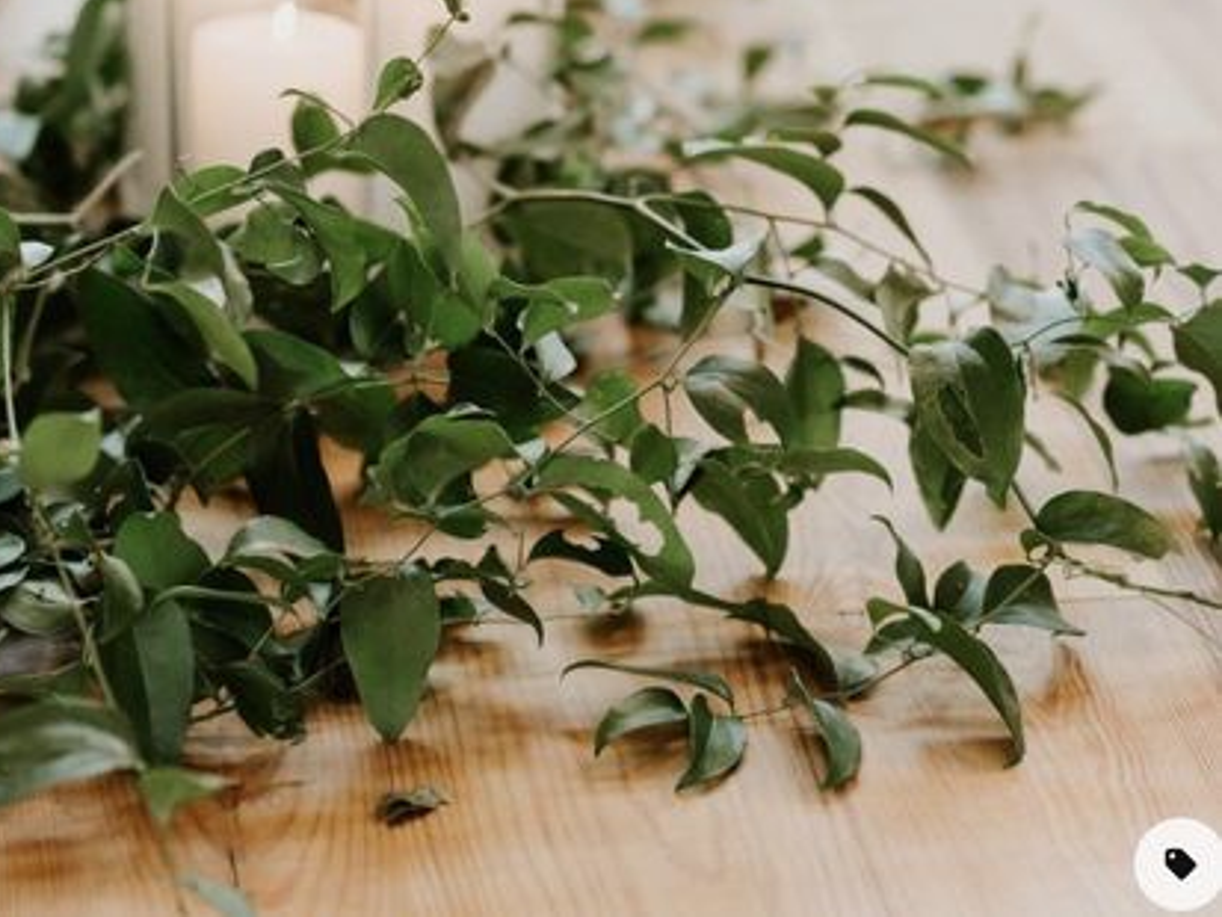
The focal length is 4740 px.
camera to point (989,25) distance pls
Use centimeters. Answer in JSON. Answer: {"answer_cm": 236.2}
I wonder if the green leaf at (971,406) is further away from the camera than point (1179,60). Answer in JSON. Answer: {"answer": false}
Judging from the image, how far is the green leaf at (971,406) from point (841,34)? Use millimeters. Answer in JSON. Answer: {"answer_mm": 731}
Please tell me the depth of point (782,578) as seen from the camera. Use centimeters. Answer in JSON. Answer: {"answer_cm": 174.1}
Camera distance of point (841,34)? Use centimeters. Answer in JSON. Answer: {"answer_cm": 234.8}
